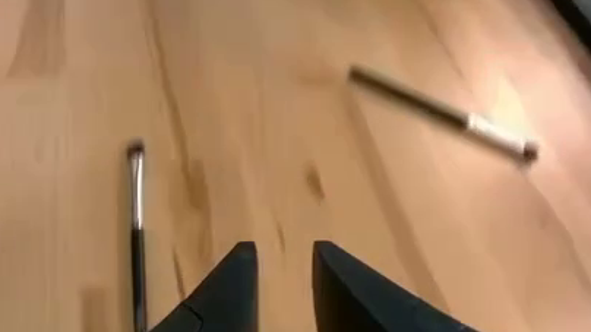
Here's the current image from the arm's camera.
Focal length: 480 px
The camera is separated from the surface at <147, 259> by 218 millimetres.
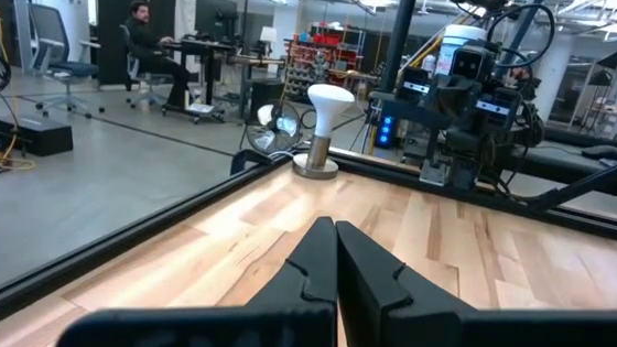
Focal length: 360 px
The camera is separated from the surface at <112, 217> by 1713 millimetres.
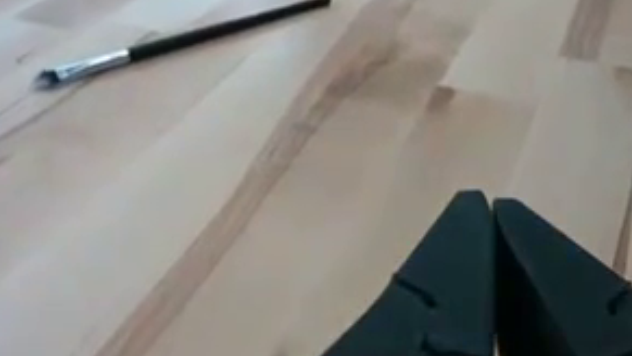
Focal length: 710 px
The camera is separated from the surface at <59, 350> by 207 millimetres.
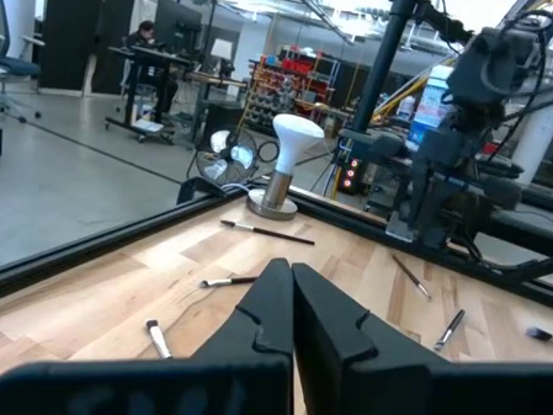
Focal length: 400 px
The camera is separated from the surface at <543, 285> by 575 millimetres.
